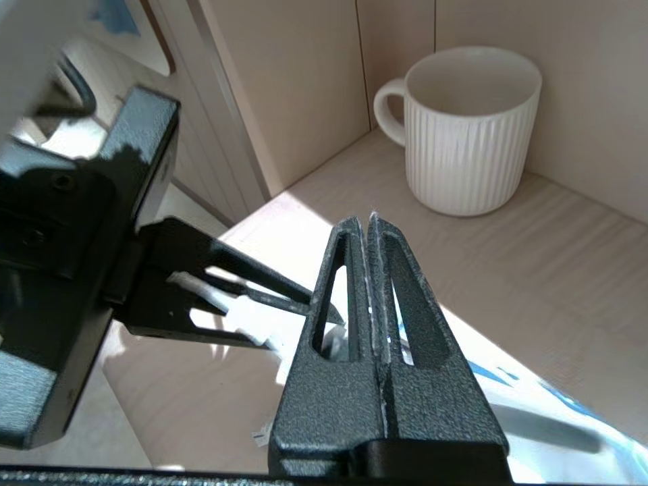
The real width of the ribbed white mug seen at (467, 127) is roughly 4 inches.
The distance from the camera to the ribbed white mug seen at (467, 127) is 11 inches.
